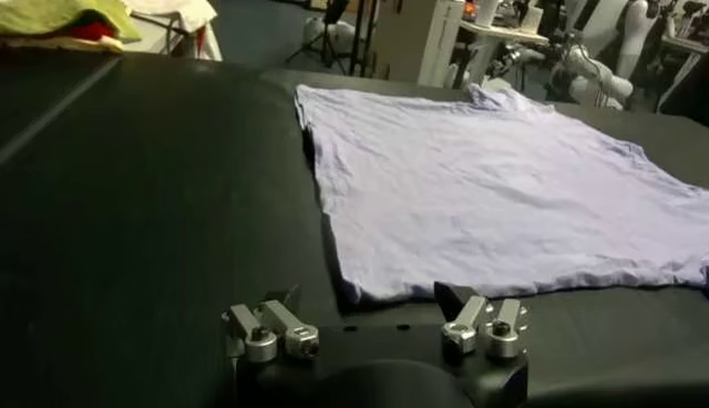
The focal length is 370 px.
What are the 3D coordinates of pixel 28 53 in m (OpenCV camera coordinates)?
(-0.461, -0.213, 0.510)

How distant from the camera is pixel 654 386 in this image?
0.755 ft

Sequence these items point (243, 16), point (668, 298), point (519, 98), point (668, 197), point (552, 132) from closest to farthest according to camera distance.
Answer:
point (668, 298) → point (668, 197) → point (552, 132) → point (519, 98) → point (243, 16)

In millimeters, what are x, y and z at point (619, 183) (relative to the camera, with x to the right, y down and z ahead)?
(360, -29, 489)

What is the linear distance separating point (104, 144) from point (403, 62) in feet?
4.484

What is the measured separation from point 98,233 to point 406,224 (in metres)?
0.250

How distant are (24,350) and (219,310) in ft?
0.330

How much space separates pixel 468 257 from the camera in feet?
1.021

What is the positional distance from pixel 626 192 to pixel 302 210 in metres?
0.429

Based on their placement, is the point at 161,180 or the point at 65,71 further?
the point at 65,71

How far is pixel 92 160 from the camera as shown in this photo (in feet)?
1.126

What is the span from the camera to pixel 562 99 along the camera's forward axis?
219.6 cm

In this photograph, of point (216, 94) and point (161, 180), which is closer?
point (161, 180)

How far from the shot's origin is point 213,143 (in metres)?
0.403

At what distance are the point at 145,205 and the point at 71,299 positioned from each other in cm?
9.9

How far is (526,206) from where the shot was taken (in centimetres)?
39.7

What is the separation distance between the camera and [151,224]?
0.946 feet

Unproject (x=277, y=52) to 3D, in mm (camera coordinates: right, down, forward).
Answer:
(-737, -1443, 3440)

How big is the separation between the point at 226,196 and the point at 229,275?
9.6 centimetres

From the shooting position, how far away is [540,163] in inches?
19.65

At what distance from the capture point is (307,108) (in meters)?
0.513

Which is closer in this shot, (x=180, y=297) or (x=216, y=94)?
(x=180, y=297)

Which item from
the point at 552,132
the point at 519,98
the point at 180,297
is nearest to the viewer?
the point at 180,297
